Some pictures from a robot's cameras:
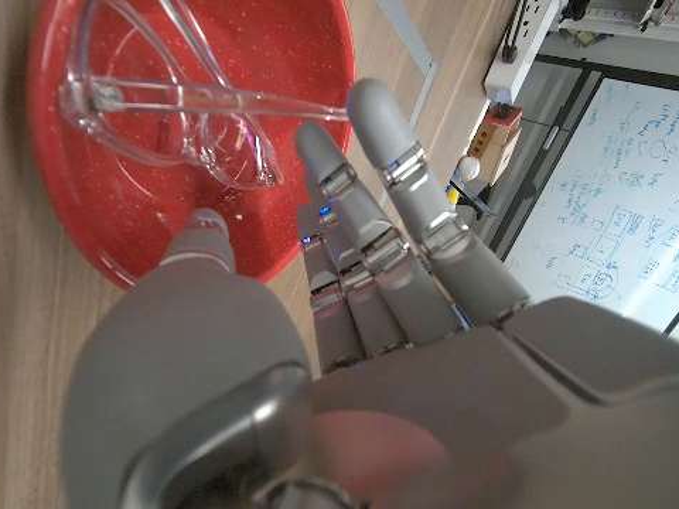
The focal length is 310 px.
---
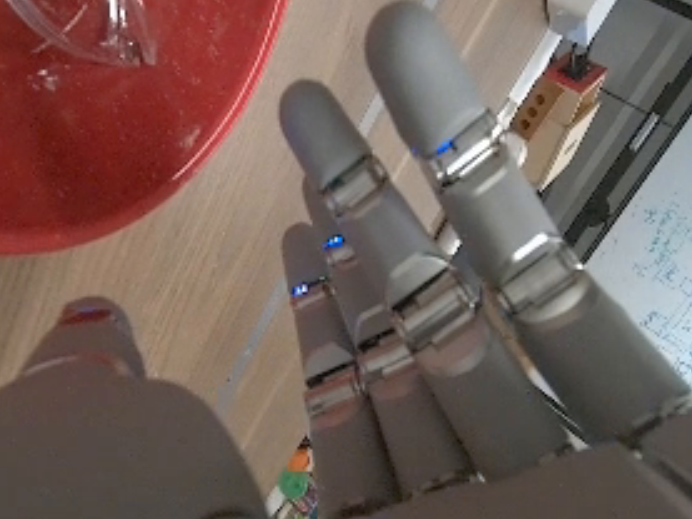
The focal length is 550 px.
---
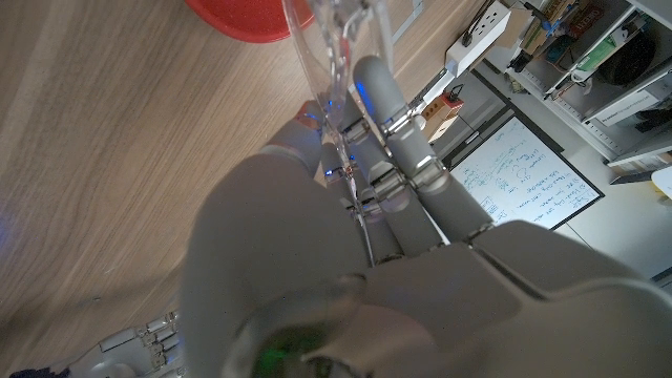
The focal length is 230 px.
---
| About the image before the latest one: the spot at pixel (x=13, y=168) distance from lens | 18.5 centimetres |
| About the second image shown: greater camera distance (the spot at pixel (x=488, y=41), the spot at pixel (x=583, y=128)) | The spot at pixel (x=583, y=128) |
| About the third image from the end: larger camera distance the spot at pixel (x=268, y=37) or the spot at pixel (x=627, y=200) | The spot at pixel (x=627, y=200) |
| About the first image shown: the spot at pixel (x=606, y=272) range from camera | 173.3 centimetres |
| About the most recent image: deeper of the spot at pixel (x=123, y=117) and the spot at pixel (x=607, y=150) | The spot at pixel (x=607, y=150) |
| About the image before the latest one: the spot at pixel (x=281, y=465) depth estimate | 71.6 centimetres |
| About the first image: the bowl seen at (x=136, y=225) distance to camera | 15.3 centimetres |
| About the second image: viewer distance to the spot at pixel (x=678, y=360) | 188.8 centimetres |
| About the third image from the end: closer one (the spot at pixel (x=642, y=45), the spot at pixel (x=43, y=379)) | The spot at pixel (x=43, y=379) |
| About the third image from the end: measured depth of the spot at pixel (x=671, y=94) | 160.0 centimetres |
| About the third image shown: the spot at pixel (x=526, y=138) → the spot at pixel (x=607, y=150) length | 49.4 centimetres |
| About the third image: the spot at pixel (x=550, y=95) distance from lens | 175.2 centimetres |
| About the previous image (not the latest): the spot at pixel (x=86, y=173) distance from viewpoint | 20.1 centimetres |
